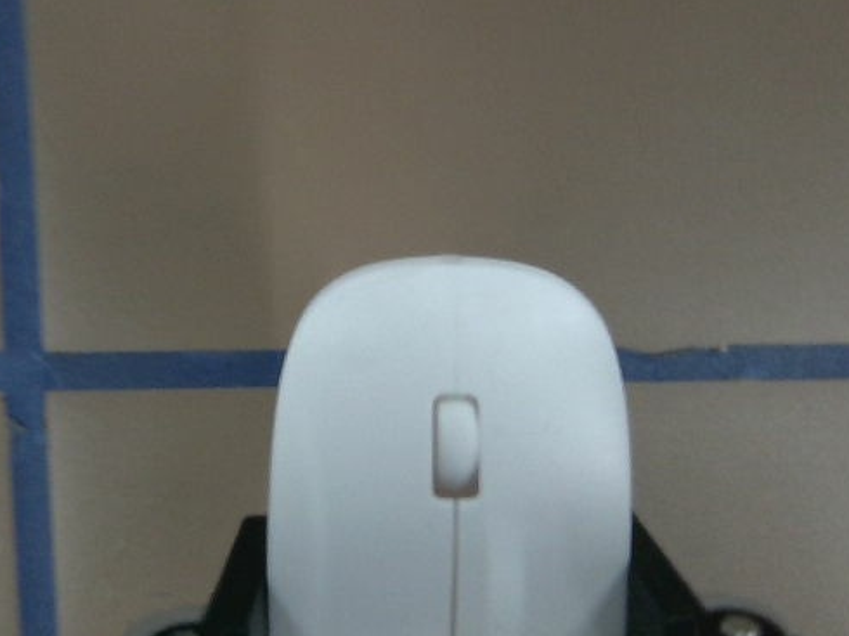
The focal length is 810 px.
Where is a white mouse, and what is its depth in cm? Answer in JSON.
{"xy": [451, 487], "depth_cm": 12.7}
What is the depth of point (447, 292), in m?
0.13
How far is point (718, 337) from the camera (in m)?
0.22
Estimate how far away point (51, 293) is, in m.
0.21
